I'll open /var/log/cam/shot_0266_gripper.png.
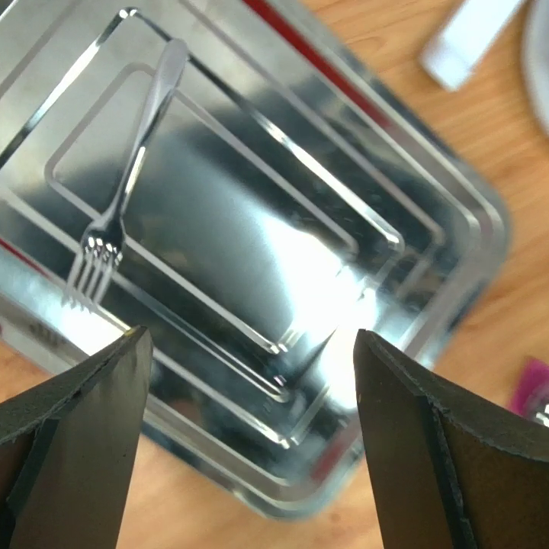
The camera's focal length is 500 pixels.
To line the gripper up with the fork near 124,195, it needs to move 3.0 inches to the left.
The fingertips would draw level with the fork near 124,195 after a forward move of 5.6 inches.
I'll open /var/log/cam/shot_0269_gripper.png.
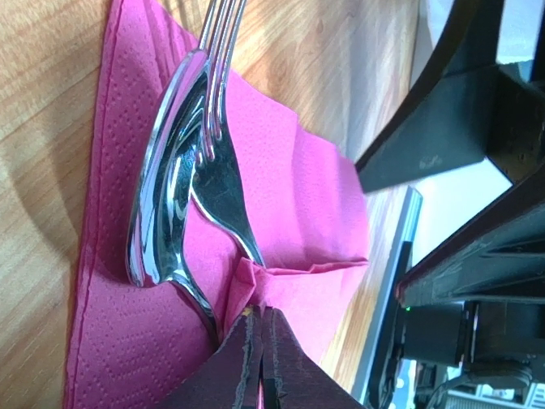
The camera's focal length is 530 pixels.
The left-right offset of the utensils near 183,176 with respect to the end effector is 0.6 inches to the left.
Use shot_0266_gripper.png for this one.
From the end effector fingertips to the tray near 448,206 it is 9.2 inches.
